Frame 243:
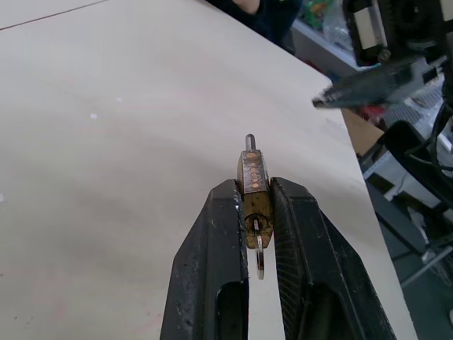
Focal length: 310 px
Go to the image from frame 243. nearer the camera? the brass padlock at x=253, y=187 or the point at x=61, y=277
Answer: the brass padlock at x=253, y=187
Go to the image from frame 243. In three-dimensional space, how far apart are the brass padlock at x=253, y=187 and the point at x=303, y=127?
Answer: 12.9in
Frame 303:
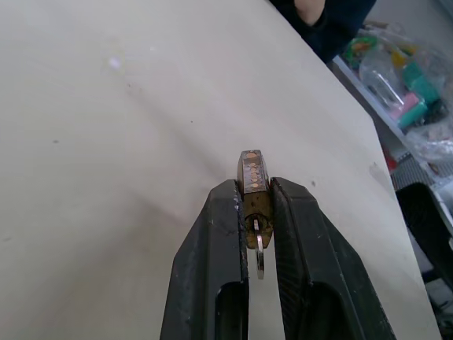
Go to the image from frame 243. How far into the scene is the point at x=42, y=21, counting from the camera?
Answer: 11.0in
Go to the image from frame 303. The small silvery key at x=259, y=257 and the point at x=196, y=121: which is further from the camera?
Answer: the point at x=196, y=121
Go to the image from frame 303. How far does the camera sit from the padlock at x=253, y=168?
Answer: 4.3in
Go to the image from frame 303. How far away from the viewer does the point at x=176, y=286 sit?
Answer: 2.4in
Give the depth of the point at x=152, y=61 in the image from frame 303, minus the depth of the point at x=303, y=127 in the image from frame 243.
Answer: -9.3in
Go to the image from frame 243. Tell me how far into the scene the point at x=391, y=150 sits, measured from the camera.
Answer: 38.7in
